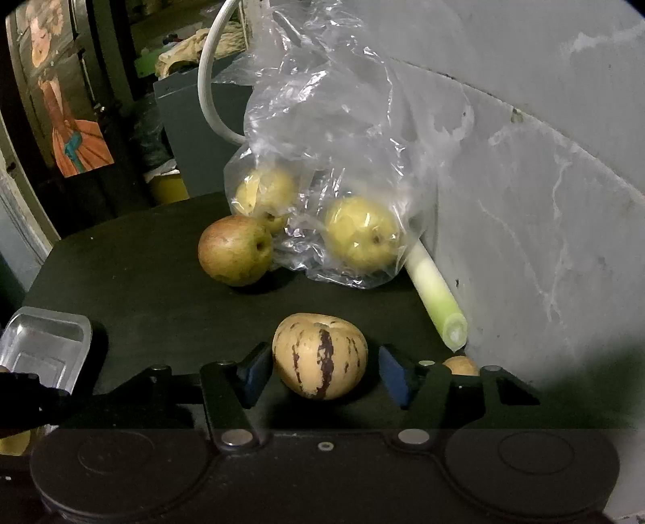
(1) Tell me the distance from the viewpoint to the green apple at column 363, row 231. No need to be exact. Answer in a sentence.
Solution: In this image, the depth of the green apple at column 363, row 231 is roughly 189 mm.
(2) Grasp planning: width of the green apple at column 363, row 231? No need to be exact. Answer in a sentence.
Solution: The physical width of the green apple at column 363, row 231 comes out to 50 mm.
